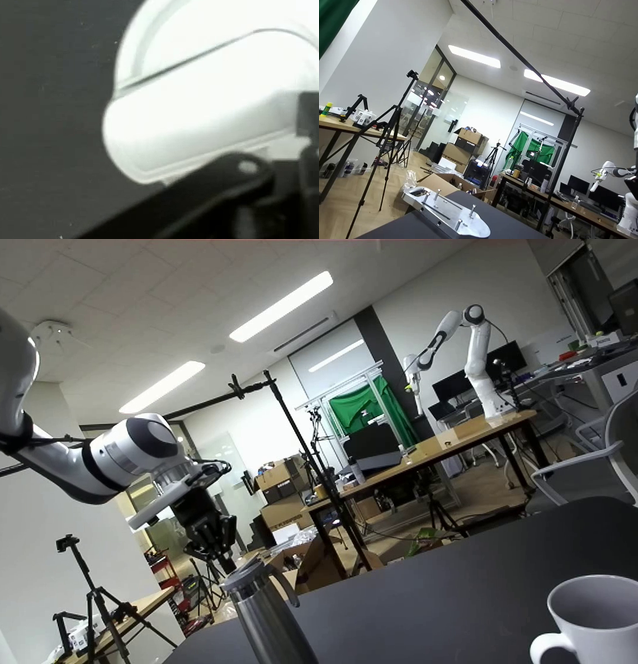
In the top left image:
Distance of the jug lid at column 223, row 98 from the lens?
(A) 17.7 centimeters (B) 8.6 centimeters
=> (A) 17.7 centimeters
How far is the spot at pixel column 154, row 168 from where the picture was taken?
(A) 9.7 centimeters (B) 4.9 centimeters (C) 2.5 centimeters (D) 19.0 centimeters
=> (D) 19.0 centimeters
Find the depth of the spot at pixel column 300, row 59.
(A) 9.5 centimeters (B) 16.9 centimeters (C) 5.3 centimeters
=> (B) 16.9 centimeters
How far does the spot at pixel column 41, row 192 lie from the point of view of this shot?
(A) 50.5 centimeters (B) 25.7 centimeters
=> (A) 50.5 centimeters
